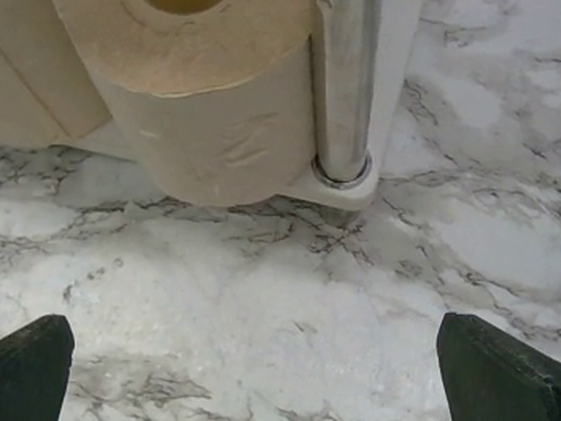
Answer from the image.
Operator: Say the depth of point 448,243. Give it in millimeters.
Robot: 376 millimeters
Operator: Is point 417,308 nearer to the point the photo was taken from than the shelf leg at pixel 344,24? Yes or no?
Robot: No
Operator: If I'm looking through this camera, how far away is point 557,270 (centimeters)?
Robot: 36.5 centimeters
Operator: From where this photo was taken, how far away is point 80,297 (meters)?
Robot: 0.382 meters
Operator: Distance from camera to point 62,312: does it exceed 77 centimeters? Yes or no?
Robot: No
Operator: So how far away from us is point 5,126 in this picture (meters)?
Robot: 0.324 meters
